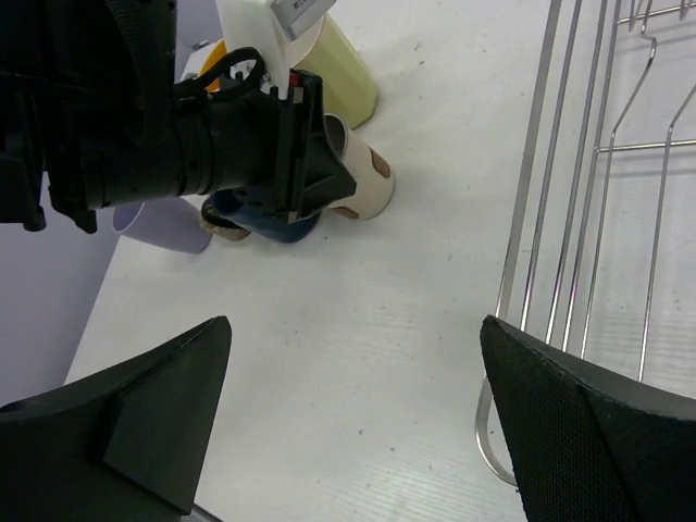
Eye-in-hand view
What's the camera depth reading for the spot at [277, 322] (inches)? Answer in a sentence. Seen from the camera, the spot at [277, 322] lies at a depth of 17.7 inches.
Range to the lavender cup located at [164, 223] (inches)? Answer in a sentence. In camera coordinates, the lavender cup located at [164, 223] has a depth of 20.5 inches.
How far do you reckon the lavender cup located at [164, 223] is from the spot at [505, 98] (inches)? Answer in a sentence. The Euclidean distance from the lavender cup located at [164, 223] to the spot at [505, 98] measures 15.9 inches.
Quick one: depth of the spot at [505, 98] (inches)? Answer in a sentence. The camera sees the spot at [505, 98] at a depth of 14.9 inches.
the spot at [112, 106] or the spot at [362, 175] nearer to camera
Answer in a sentence. Of the two, the spot at [112, 106] and the spot at [362, 175], the one nearest the camera is the spot at [112, 106].
Compared with the spot at [671, 108], is the spot at [60, 270] closer to the camera? no
At what distance from the camera does the spot at [533, 29] appear (inches)? Answer in a sentence. The estimated depth of the spot at [533, 29] from the camera is 15.1 inches.
Let me check the distance from the spot at [671, 108] to the spot at [277, 322]. I need it in inches. Answer in a sentence. The actual distance between the spot at [671, 108] and the spot at [277, 322] is close to 14.9 inches.
